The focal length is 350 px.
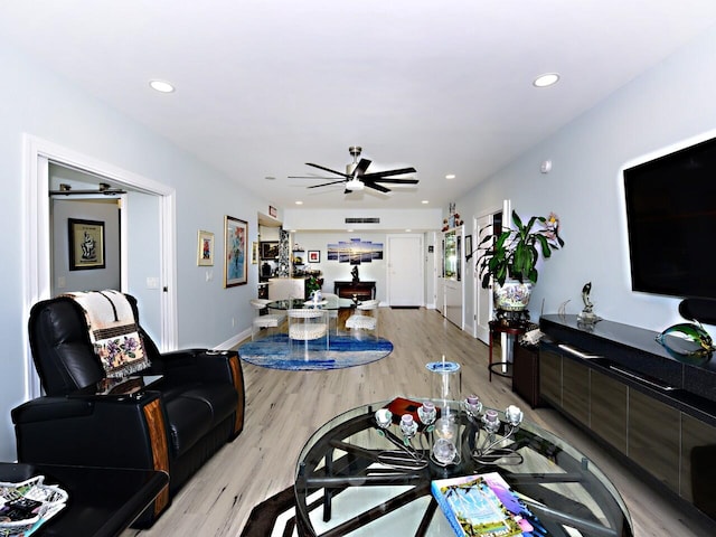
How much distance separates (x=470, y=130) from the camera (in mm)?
3320

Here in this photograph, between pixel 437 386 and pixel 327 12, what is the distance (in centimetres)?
308

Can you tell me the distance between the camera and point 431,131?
3346 mm

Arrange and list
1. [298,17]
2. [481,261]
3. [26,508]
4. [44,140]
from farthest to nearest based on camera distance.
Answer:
[481,261], [44,140], [298,17], [26,508]

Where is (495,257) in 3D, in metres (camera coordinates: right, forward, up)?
(1.42, 3.57, 0.11)

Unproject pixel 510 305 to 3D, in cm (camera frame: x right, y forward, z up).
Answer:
(155, 351, -38)

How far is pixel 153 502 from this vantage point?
5.55 feet

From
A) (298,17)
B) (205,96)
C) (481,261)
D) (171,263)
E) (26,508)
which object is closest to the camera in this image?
(26,508)

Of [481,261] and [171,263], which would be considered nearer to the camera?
[171,263]

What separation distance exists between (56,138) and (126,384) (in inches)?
66.8

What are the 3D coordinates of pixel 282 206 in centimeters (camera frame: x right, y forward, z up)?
(-169, 774, 139)

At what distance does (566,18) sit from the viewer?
1777mm

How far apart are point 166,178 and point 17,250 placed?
1.73 m

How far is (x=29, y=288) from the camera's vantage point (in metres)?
2.09

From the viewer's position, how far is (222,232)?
4844 mm

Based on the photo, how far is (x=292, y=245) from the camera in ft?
31.0

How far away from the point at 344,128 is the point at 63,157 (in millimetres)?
2152

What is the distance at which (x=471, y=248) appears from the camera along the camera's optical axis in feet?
19.4

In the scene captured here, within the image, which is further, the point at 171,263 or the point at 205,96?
the point at 171,263

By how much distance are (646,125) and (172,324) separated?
14.4 ft

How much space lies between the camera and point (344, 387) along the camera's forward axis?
3.57 m

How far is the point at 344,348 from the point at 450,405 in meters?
3.28

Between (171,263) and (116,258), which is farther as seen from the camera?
(116,258)
